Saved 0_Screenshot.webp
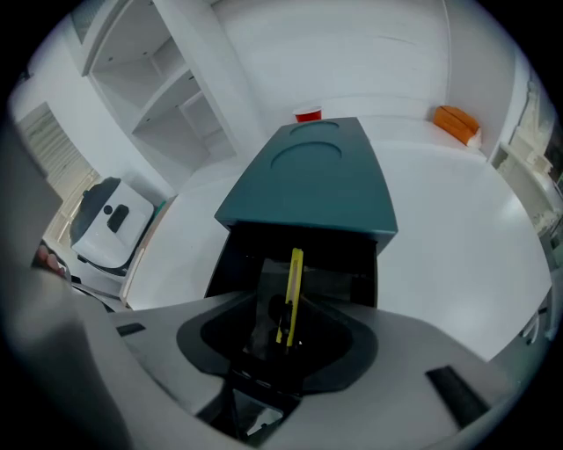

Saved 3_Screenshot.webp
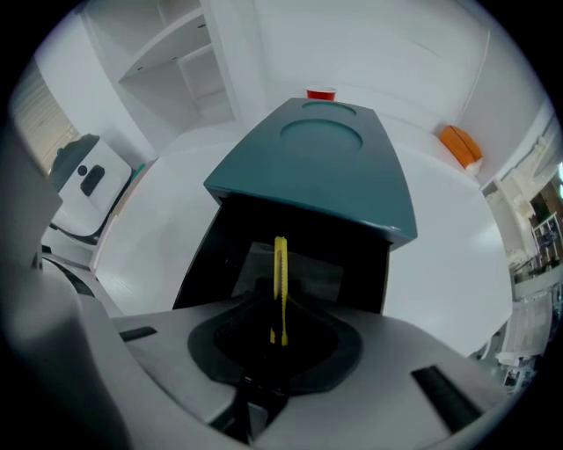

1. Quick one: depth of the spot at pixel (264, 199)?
around 8.0cm
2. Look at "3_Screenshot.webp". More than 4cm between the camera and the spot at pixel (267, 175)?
yes
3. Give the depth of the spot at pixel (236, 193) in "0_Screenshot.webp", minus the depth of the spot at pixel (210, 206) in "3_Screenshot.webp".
-5.1cm
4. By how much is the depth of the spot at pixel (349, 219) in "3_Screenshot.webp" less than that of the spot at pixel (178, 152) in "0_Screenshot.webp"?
27.0cm
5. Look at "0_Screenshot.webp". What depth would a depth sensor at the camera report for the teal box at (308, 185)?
around 10.5cm
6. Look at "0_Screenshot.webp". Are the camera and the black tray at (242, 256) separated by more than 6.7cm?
yes
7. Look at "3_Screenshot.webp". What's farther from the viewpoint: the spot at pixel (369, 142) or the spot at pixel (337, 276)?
the spot at pixel (337, 276)
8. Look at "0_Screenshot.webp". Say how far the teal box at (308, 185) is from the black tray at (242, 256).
around 10.1cm
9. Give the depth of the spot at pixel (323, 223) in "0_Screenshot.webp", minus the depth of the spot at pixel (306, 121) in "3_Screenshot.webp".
-4.1cm
